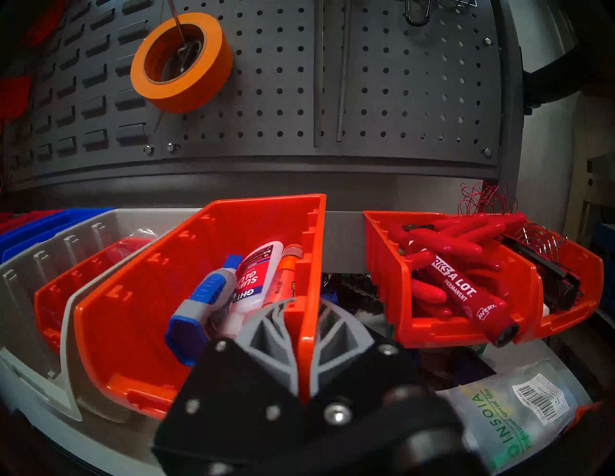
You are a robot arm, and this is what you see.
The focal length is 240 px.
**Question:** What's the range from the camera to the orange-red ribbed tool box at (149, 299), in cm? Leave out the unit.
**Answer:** 12.0

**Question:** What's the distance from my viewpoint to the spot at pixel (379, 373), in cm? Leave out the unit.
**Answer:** 6.3

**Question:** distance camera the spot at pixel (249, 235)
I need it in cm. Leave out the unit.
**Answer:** 20.2

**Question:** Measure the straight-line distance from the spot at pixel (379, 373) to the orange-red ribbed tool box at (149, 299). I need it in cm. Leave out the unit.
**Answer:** 12.1

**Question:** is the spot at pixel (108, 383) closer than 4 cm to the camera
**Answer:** no

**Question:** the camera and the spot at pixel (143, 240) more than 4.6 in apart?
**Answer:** yes

